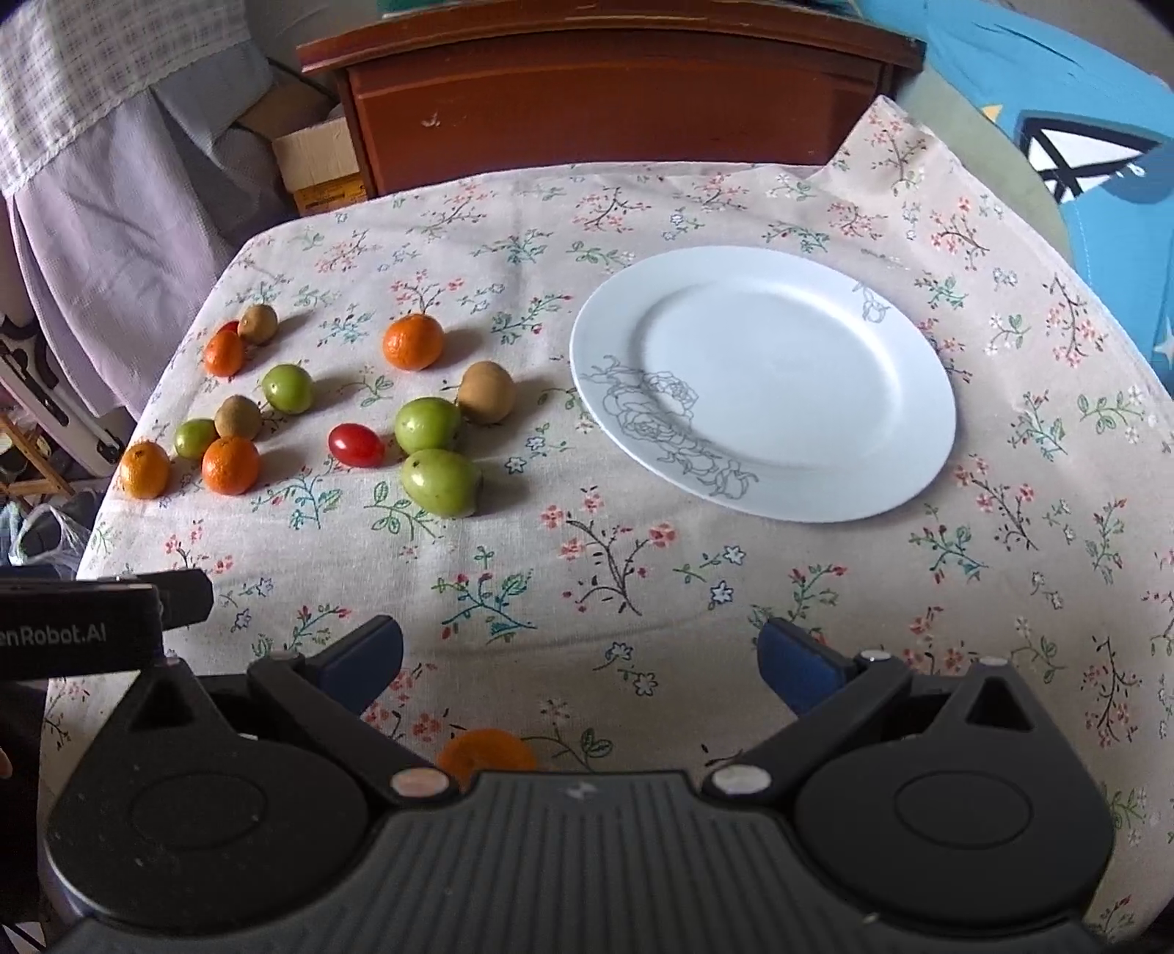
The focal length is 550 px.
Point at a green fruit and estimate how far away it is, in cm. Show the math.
Position in the image: (442, 481)
Edges: (433, 514), (446, 450)
Span in the image = √((446 − 433)² + (514 − 450)²) = 65 px
Real span ≈ 2.7 cm
Depth = focal length × real span / span in the image = 550 × 2.7 / 65 = 22.8 cm
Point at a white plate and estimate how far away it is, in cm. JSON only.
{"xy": [760, 379], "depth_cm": 26.3}
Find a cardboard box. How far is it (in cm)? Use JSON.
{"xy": [315, 160], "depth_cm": 46.5}
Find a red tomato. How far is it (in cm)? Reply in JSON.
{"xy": [356, 445], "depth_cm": 24.0}
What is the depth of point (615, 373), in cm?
25.8
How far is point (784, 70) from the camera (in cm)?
31.2
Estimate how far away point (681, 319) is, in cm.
29.0
